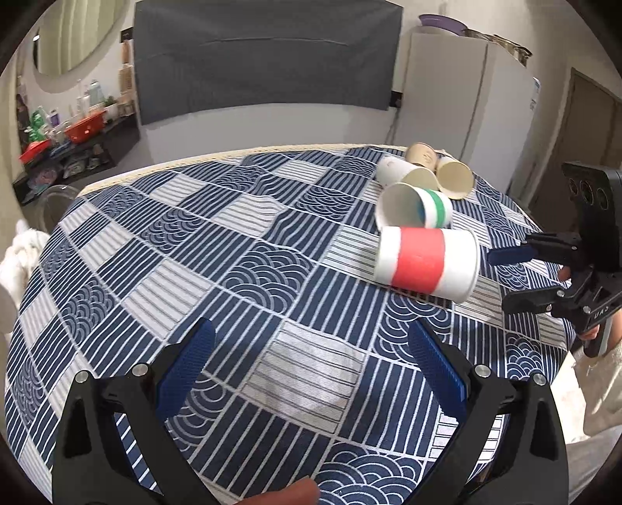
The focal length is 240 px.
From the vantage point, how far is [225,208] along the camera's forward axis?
297 millimetres

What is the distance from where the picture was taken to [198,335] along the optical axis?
93 millimetres

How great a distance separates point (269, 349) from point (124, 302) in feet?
0.505

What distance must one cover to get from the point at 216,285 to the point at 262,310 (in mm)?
52

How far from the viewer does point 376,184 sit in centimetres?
37.6

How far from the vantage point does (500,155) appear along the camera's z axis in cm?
72.4

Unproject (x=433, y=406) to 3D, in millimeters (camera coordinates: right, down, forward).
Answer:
(97, 120, 141)

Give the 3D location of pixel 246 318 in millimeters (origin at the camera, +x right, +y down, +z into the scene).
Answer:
(-53, 54, 190)

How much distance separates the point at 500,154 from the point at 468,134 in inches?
9.01

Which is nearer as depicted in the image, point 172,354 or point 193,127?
point 172,354

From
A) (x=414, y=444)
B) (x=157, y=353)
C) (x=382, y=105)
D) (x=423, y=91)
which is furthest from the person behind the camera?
(x=382, y=105)

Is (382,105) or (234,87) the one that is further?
(382,105)

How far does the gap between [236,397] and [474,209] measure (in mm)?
467

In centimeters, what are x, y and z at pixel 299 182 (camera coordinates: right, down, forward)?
(-1.6, -10.9, 35.9)

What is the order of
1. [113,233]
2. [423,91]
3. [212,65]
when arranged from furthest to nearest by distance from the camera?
[423,91] > [212,65] > [113,233]

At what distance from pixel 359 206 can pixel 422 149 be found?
20.4 cm

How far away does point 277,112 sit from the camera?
0.896m

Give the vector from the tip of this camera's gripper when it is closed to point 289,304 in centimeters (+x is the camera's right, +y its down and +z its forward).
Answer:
(-1.7, 0.9, 7.4)

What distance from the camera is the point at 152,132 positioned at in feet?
2.520

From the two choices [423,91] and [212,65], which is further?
[423,91]

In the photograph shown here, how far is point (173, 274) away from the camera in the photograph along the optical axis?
214 millimetres

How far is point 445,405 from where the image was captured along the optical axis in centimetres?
6.6

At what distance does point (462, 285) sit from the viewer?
0.178 metres

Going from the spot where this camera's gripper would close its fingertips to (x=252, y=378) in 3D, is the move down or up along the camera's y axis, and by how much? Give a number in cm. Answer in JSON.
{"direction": "down", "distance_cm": 5.6}

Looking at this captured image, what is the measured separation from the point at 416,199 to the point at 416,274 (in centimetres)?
9.1

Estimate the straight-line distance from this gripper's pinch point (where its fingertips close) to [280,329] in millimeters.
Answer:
65

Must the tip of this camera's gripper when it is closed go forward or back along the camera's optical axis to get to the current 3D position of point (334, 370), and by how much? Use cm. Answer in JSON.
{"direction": "forward", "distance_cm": 3.4}
